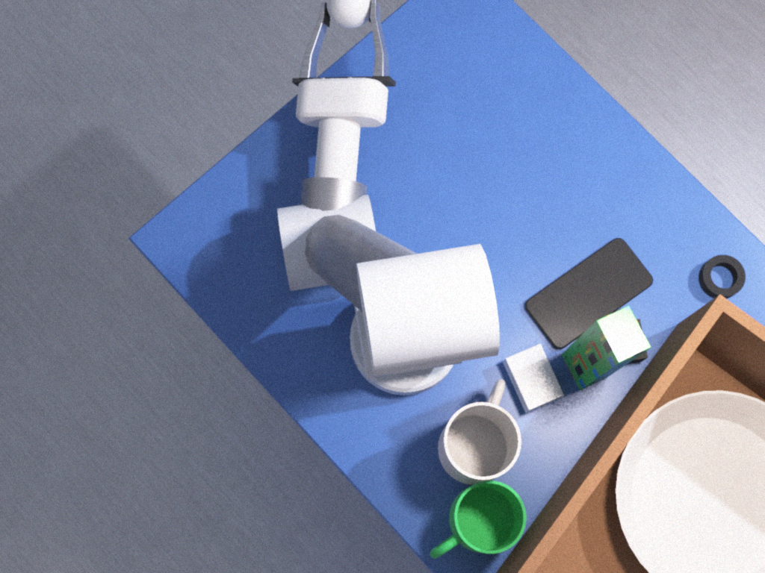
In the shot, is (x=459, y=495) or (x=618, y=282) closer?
(x=459, y=495)

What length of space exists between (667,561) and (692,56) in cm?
123.2

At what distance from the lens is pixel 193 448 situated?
2059 mm

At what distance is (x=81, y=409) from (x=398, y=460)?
3.029ft

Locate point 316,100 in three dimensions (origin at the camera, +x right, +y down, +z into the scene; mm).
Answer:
(-77, -216, 1334)

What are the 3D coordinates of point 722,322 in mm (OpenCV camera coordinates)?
(366, 39, 1238)

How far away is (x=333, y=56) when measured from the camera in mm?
2227

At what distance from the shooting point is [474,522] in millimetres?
1320

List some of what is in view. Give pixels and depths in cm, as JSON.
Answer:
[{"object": "box", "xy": [533, 378], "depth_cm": 133.2}, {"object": "mug", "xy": [485, 519], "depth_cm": 132.1}]

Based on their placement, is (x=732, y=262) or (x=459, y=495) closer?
(x=459, y=495)

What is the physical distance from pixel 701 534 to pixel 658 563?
0.06 metres

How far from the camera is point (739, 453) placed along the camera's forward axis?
133.8cm

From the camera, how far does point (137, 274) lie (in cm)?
212.7

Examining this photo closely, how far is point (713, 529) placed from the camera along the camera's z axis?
1.32 metres

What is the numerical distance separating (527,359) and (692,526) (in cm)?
26.9

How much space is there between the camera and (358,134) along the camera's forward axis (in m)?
1.34

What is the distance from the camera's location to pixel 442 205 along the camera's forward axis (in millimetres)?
1407

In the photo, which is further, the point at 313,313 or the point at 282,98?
the point at 282,98
